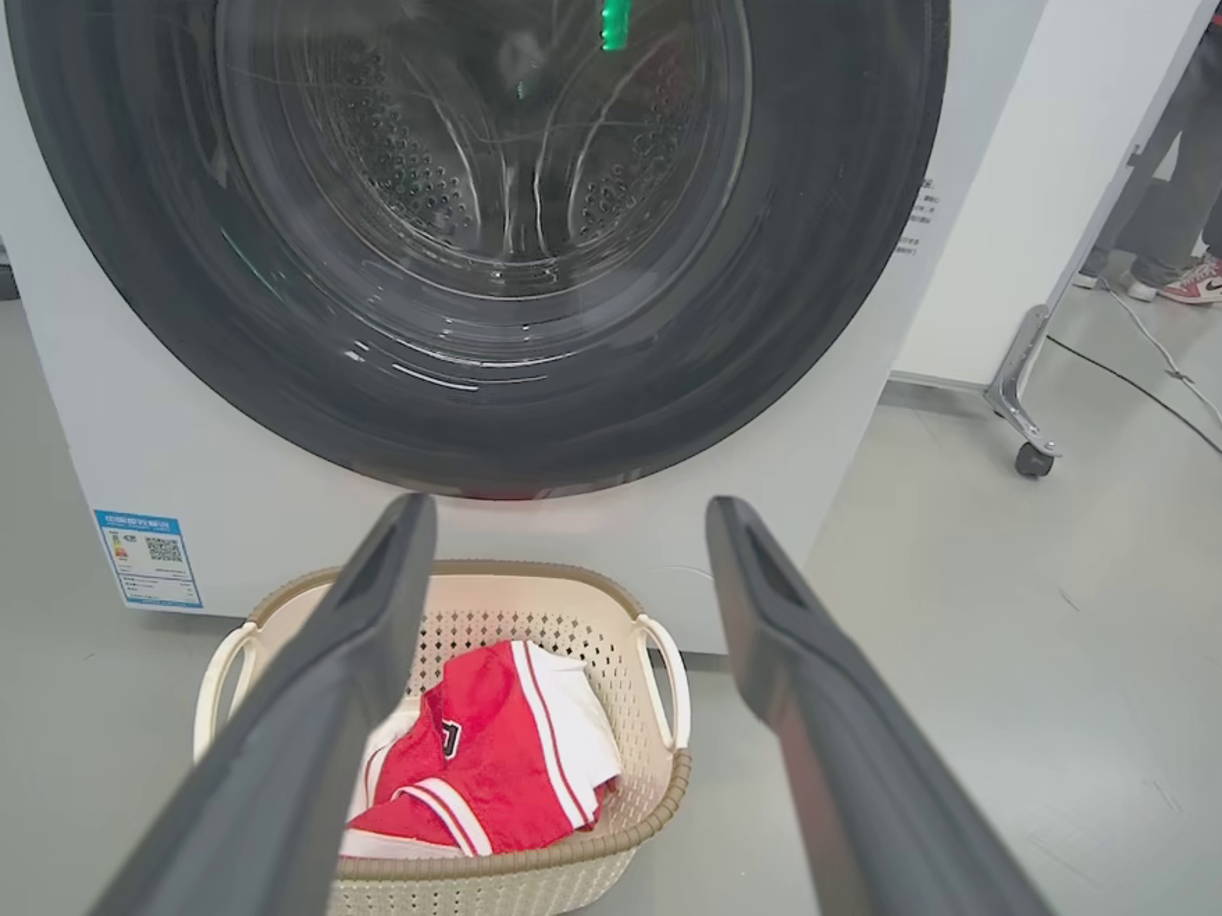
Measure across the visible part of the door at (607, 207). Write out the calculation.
Real size ≈ 45.8 cm
Opposite edges: (66, 207), (911, 207)
Size in the image = 911 − 66 = 845 px
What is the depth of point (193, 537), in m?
0.538
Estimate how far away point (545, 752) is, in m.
0.452
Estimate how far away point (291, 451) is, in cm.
50.1
